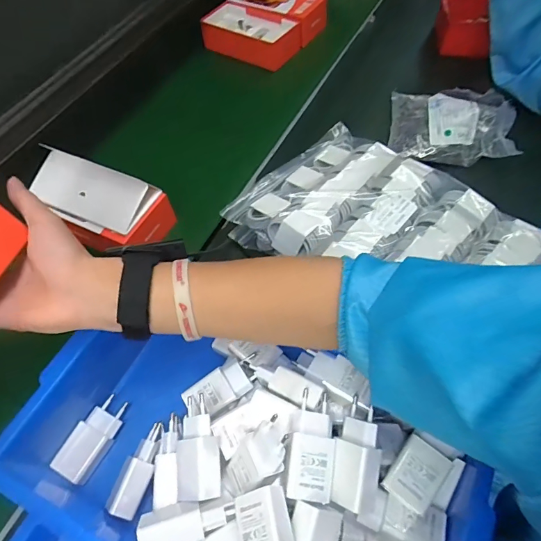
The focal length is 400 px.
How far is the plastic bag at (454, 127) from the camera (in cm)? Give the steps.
Endpoints: (390, 126), (512, 125)
Real size ≈ 18.7 cm
Size in pixels = sqrt((512 - 390)^2 + (126 - 125)^2) = 122 px
Distance from the camera = focal length * real size / size in pixels = 400 * 18.7 / 122 = 61.3 cm
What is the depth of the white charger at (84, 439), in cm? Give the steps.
Endpoints: (114, 395), (59, 475)
Real size ≈ 9.7 cm
Size in pixels = sqrt((114 - 59)^2 + (475 - 395)^2) = 97 px
Distance from the camera = focal length * real size / size in pixels = 400 * 9.7 / 97 = 40.0 cm
